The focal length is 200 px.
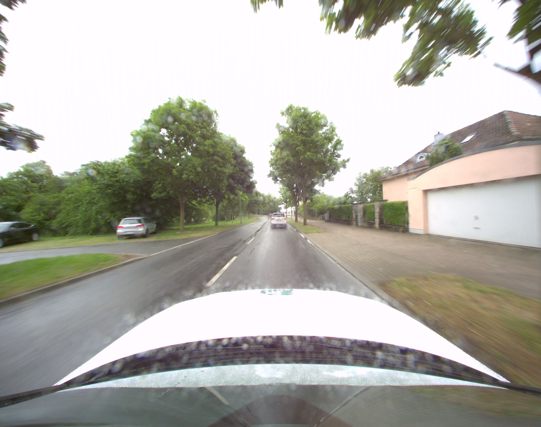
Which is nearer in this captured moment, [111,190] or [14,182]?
[111,190]

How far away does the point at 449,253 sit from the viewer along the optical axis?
6.05m

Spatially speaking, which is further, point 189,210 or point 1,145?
point 189,210

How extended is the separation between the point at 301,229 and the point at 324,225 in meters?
4.46

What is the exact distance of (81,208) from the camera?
16.6 metres

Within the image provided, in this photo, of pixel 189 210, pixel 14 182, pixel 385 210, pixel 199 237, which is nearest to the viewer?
pixel 199 237

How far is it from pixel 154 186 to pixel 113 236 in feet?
15.9

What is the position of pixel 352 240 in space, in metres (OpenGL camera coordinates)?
(3.70, -1.33, -9.55)

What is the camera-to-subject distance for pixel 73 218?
17.9m

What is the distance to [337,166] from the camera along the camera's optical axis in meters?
19.4

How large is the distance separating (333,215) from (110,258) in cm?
2406

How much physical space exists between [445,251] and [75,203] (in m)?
25.0

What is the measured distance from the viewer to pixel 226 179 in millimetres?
24130

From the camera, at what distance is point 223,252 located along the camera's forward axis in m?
8.09

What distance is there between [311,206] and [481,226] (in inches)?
1163

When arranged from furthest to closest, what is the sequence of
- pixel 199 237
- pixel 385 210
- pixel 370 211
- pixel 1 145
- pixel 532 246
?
pixel 370 211 → pixel 385 210 → pixel 199 237 → pixel 532 246 → pixel 1 145

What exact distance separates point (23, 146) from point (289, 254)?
774 centimetres

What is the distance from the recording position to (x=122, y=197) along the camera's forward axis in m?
16.6

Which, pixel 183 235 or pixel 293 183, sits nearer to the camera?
pixel 183 235

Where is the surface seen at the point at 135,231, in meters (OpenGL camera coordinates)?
(-9.31, -1.27, -13.62)

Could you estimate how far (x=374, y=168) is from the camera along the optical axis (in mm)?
30598

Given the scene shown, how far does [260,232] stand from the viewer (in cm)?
1615

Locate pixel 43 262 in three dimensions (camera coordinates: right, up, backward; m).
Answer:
(-7.34, -1.58, -6.44)
